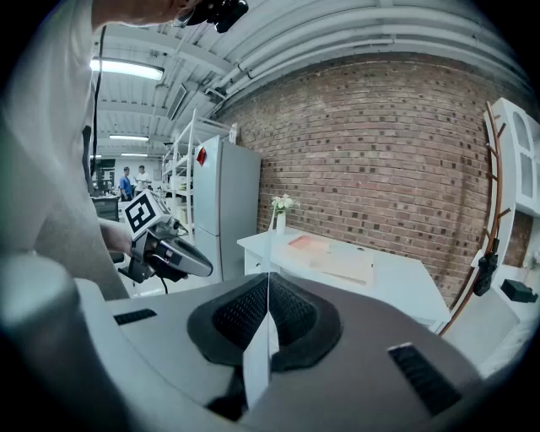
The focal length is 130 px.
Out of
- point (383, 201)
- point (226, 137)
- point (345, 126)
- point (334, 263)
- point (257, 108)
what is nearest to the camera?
point (334, 263)

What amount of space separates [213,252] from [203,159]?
35.18 inches

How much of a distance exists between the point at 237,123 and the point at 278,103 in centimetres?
78.0

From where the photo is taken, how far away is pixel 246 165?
1231 millimetres

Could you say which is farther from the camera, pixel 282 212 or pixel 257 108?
pixel 257 108

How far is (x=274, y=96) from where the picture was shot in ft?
4.112

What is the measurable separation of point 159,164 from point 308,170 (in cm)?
517.3

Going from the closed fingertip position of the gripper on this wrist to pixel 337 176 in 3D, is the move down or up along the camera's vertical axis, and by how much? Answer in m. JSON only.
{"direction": "up", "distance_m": 0.346}

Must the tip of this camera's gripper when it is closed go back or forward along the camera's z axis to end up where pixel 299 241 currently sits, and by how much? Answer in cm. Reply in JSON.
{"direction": "forward", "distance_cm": 74.1}

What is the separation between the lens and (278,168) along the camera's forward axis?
4.340ft

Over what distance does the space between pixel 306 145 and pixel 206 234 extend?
1.297 metres

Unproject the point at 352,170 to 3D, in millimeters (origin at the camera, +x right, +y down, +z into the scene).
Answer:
(650, -328, 884)

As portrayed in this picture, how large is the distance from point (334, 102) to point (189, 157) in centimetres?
157.2

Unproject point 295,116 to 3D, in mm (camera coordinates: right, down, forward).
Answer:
(263, -1000, 1127)

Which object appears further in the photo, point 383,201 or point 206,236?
point 206,236

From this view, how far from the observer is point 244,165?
1.203 meters

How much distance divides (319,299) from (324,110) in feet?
4.600

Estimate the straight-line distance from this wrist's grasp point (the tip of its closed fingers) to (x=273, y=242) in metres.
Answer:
0.801

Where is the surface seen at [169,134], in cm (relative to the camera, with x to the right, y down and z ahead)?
(-307.5, -235.7, 290.0)

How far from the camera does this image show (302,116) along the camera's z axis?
3.556 feet

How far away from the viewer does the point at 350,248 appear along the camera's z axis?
83.0 cm

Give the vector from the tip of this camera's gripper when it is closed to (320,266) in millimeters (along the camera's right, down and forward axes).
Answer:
(260, 223, 488)

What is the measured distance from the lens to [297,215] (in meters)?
1.234

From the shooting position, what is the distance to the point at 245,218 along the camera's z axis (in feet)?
4.401

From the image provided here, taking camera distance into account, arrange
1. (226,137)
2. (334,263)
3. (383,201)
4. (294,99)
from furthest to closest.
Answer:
(226,137)
(294,99)
(383,201)
(334,263)

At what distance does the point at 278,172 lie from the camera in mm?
1327

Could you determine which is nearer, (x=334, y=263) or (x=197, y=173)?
(x=334, y=263)
